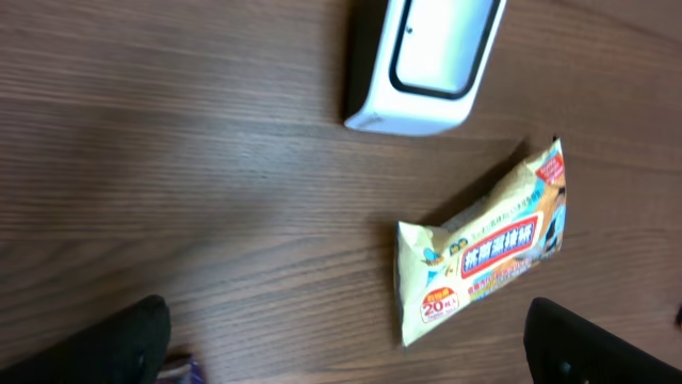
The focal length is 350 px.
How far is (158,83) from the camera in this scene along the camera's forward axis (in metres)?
0.239

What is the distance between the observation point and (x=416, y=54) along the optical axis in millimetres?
237

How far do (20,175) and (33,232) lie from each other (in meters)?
0.037

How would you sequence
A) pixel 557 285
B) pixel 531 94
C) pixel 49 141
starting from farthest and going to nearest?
pixel 557 285
pixel 531 94
pixel 49 141

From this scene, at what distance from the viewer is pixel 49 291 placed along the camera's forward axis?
0.228m

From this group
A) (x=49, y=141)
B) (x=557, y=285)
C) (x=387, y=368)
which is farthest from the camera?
(x=557, y=285)

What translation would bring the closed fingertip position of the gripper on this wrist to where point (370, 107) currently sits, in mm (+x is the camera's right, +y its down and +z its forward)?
(21, -94, 149)

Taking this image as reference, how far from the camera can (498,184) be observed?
13.54 inches

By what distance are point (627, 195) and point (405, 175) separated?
350mm

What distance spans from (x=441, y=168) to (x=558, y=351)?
26.8 cm

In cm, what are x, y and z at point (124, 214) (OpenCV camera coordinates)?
(-15.2, 1.5, 24.0)

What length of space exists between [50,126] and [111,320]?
0.209 metres

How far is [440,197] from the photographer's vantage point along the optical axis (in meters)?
0.341

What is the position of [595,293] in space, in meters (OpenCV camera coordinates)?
(0.335, 0.134, 0.453)

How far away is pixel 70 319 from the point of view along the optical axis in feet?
0.768

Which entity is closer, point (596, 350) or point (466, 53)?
point (596, 350)

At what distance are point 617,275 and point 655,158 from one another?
17.0 centimetres

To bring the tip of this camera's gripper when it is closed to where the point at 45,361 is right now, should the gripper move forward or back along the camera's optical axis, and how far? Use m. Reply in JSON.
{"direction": "back", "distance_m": 0.035}

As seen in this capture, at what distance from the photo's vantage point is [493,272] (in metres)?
0.340

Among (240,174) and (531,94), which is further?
(531,94)

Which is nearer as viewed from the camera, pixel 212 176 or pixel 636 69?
pixel 212 176

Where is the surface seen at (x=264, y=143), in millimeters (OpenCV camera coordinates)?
(-60, -39, 271)

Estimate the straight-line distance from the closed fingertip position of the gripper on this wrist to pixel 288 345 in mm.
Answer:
228

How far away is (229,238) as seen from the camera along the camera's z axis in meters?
0.268

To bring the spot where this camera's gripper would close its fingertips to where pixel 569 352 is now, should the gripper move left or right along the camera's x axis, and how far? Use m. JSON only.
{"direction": "right", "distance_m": 0.052}

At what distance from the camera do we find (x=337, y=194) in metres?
0.299

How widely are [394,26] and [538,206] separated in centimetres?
21.4
